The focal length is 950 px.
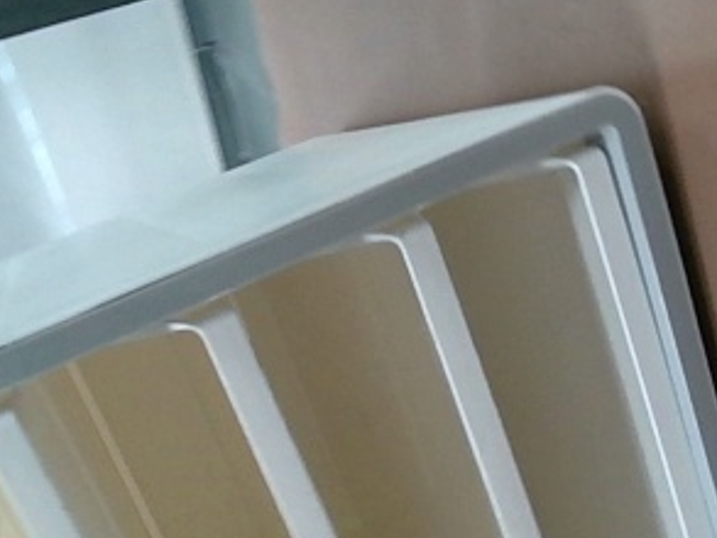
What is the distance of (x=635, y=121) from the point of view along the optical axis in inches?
12.31

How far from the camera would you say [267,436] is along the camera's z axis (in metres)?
0.284

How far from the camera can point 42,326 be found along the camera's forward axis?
264 mm

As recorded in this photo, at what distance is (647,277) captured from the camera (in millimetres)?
327

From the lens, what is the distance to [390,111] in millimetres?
544

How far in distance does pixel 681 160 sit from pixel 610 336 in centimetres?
7.3

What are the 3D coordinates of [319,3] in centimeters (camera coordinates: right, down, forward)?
(-2.2, -15.8, 58.4)

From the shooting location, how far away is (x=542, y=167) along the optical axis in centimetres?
31.5

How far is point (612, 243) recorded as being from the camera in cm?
32.4

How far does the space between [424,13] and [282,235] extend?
21.9 cm

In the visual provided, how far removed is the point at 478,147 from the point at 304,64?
1.255ft

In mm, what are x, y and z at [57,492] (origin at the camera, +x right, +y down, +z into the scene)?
(-85, 64, 272)

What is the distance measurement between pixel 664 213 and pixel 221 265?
15.3 centimetres

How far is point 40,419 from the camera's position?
281mm

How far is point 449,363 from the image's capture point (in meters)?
0.310

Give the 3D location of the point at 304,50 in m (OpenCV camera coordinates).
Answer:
(-0.034, -0.144, 0.644)
